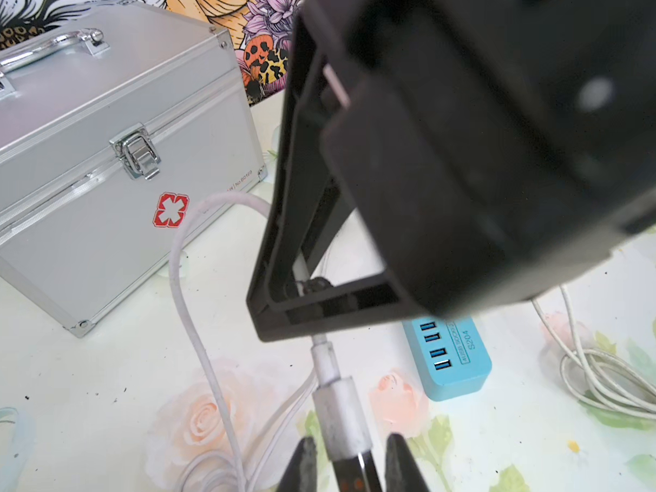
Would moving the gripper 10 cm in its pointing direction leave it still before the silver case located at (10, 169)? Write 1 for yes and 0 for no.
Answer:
1
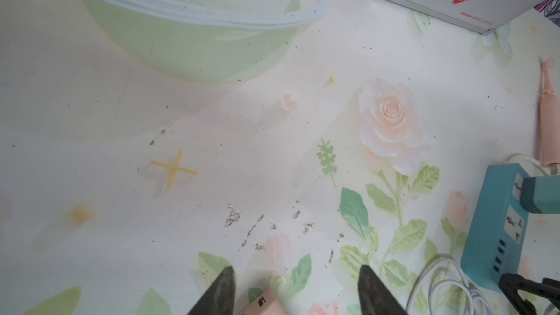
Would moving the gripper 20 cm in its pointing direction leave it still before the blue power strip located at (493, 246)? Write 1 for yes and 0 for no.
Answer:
0
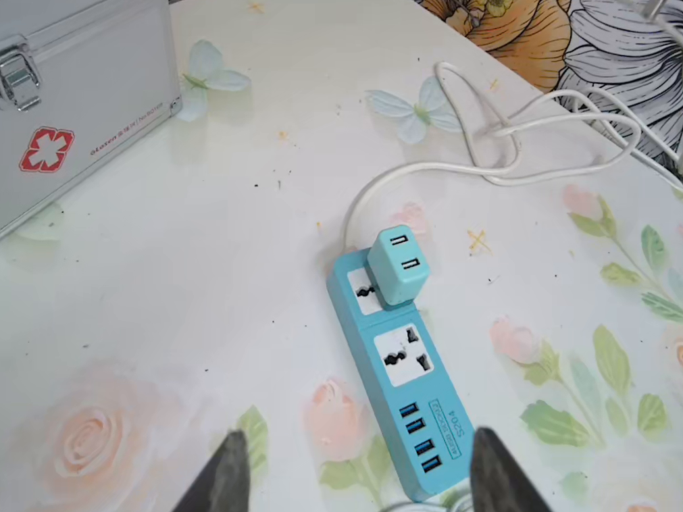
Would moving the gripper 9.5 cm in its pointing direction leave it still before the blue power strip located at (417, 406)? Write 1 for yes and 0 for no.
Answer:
1
